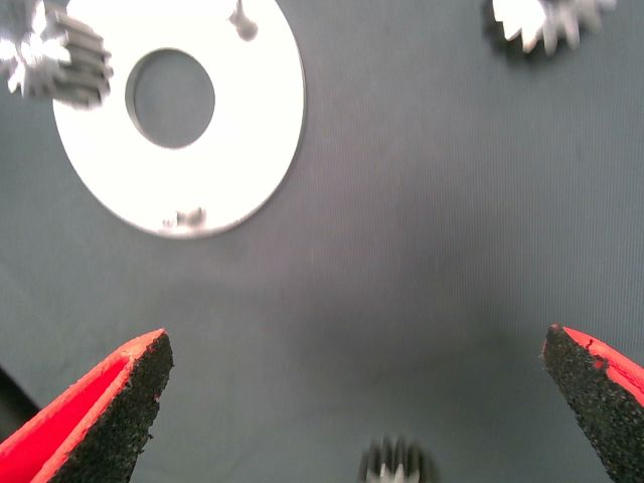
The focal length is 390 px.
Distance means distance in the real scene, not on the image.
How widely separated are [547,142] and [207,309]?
0.191 metres

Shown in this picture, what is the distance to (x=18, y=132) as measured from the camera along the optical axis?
0.222 m

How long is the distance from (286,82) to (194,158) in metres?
0.062

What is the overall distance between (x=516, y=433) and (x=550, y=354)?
0.132 metres

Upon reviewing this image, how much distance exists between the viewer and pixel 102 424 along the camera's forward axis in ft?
0.224

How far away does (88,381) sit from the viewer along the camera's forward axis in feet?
0.246

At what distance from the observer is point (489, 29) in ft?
0.538

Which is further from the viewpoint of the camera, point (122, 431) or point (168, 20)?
point (168, 20)

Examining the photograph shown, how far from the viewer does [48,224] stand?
232 millimetres

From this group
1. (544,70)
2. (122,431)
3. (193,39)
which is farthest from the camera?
(193,39)

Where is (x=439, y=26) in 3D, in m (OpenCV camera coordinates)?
(0.050, -0.097, 0.167)

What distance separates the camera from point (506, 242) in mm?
181

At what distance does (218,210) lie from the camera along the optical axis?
20.4 cm

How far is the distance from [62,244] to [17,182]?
45 mm

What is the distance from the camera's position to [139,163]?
0.678 ft

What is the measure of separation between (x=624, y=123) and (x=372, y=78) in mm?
108

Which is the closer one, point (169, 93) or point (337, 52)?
point (337, 52)

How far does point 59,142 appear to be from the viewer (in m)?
0.218

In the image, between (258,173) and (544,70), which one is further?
(258,173)

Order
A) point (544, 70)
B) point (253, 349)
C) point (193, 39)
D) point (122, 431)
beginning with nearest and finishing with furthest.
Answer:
point (122, 431) → point (544, 70) → point (193, 39) → point (253, 349)

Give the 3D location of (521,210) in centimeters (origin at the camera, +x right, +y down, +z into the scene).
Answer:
(9.0, -1.7, 17.7)

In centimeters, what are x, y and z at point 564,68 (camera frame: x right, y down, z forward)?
(10.1, -7.6, 16.2)

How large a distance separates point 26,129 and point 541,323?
0.978 feet
